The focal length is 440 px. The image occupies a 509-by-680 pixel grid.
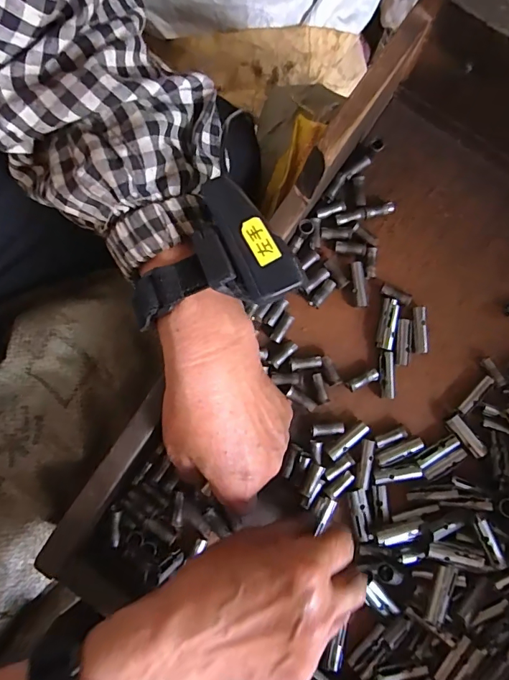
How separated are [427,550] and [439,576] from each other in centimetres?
1.8

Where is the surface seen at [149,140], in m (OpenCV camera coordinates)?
(-0.057, -0.109, 0.237)

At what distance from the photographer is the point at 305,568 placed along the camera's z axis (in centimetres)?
23.7

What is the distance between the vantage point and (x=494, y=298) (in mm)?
359

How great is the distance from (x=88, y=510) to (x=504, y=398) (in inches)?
12.37

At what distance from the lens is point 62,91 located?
0.23 meters

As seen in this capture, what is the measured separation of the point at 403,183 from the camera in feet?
1.20

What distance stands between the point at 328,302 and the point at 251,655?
9.37 inches

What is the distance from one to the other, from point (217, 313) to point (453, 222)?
0.23 meters

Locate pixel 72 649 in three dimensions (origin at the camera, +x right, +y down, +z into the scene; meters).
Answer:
(-0.088, 0.150, 0.220)

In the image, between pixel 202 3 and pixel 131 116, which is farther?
pixel 202 3

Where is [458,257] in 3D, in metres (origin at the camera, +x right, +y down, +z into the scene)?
(0.169, -0.069, 0.360)

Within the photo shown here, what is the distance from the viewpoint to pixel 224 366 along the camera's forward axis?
0.25m

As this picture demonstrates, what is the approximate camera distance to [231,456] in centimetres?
25.9

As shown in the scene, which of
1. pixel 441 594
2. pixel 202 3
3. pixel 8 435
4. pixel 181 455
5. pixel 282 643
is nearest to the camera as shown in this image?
pixel 282 643

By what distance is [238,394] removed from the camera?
10.03 inches

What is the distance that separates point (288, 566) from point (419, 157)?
1.084ft

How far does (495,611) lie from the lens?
0.31 m

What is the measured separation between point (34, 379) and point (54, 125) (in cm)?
19.6

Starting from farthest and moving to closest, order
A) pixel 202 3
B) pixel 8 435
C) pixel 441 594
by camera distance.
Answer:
1. pixel 202 3
2. pixel 8 435
3. pixel 441 594

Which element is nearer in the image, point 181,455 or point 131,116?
point 131,116

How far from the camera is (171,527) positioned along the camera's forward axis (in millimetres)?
334

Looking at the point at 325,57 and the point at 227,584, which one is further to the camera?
the point at 325,57
